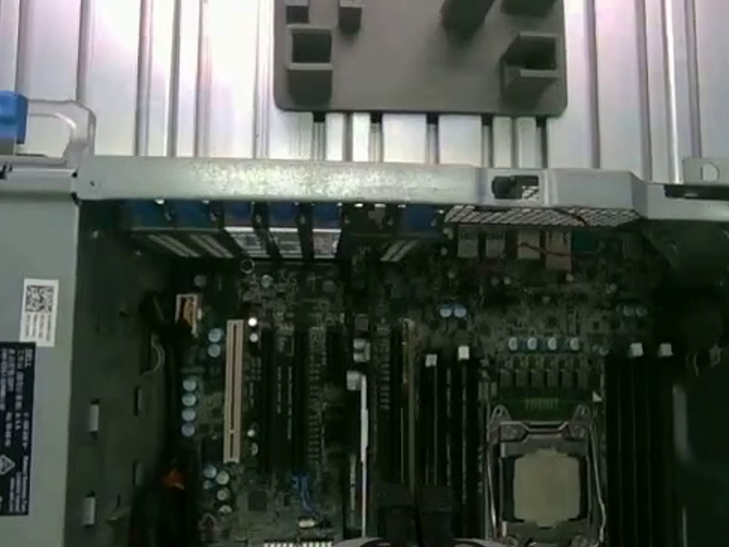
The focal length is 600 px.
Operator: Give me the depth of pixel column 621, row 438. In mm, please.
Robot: Depth: 385 millimetres.
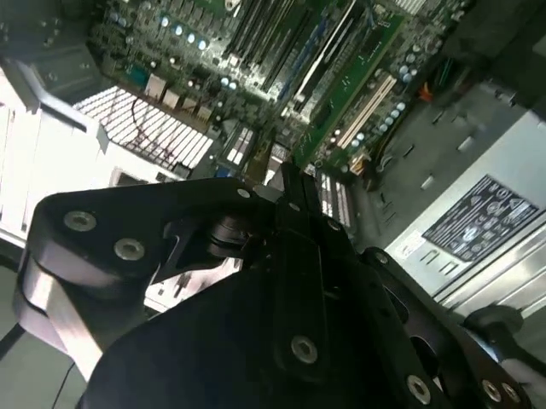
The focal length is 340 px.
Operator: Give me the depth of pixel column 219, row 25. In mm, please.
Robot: Depth: 327 millimetres.
